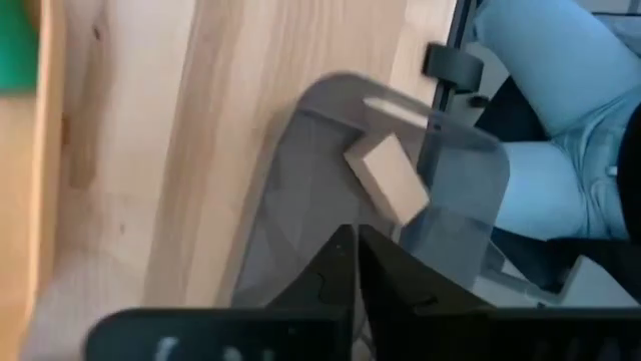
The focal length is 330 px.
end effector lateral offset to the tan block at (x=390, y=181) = 3.5 cm to the right.
